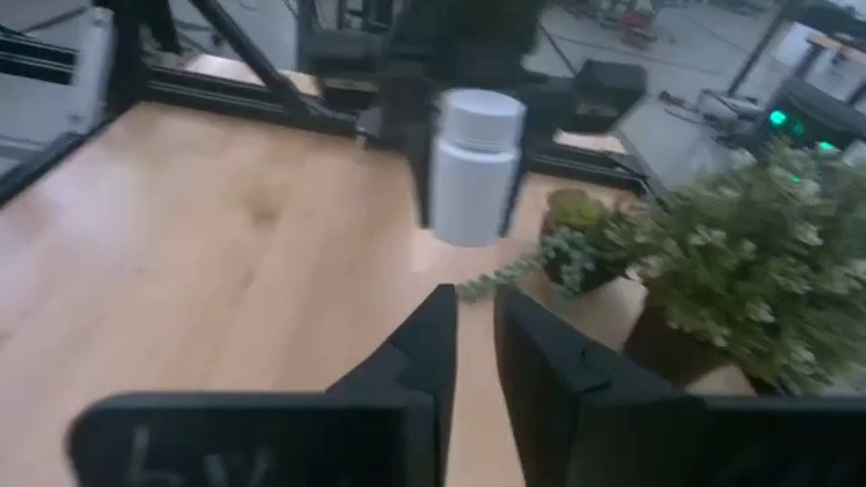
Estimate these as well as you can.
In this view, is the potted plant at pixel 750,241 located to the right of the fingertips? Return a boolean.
True

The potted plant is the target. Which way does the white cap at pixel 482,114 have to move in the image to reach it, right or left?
Right.

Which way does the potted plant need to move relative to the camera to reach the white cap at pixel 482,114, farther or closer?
Closer.

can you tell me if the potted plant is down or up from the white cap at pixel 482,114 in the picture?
Down.

